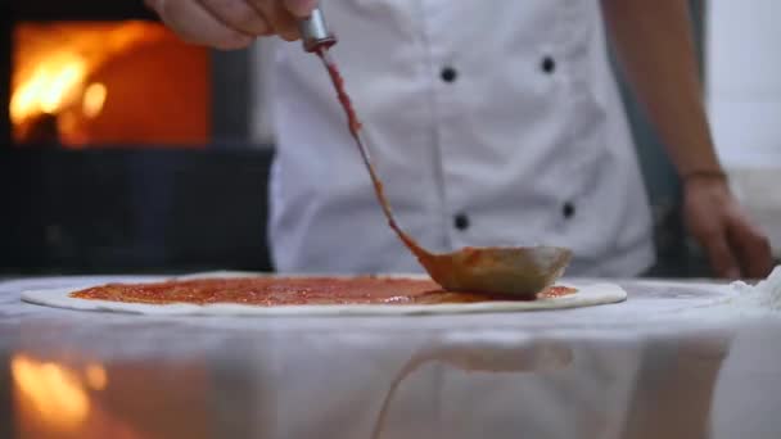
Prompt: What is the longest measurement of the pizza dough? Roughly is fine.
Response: 13 inches

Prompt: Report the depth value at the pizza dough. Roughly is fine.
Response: 31 inches

